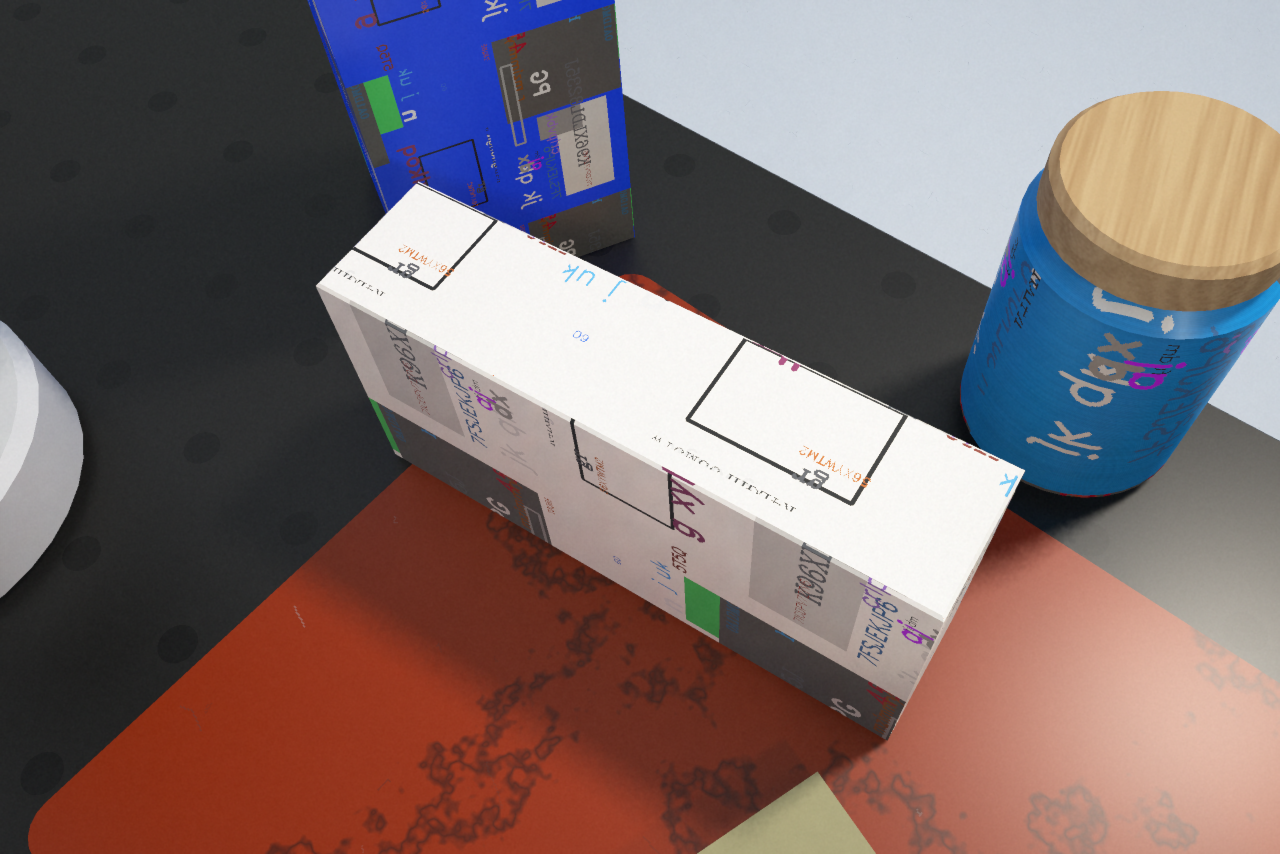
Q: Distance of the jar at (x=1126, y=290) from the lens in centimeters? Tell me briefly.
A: Somewhere near 25 centimeters.
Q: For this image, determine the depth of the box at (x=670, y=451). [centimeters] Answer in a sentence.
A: The depth is 24 centimeters.
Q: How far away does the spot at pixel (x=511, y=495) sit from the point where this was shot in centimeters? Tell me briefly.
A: Around 31 centimeters.
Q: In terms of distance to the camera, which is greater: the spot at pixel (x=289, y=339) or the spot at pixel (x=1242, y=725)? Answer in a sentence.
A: The spot at pixel (x=289, y=339) is farther.
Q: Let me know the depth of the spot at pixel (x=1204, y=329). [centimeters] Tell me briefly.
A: Maybe 25 centimeters.
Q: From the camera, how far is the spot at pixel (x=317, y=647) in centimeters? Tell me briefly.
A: Close to 31 centimeters.
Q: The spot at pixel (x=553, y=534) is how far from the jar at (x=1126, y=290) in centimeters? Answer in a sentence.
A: That's roughly 16 centimeters.
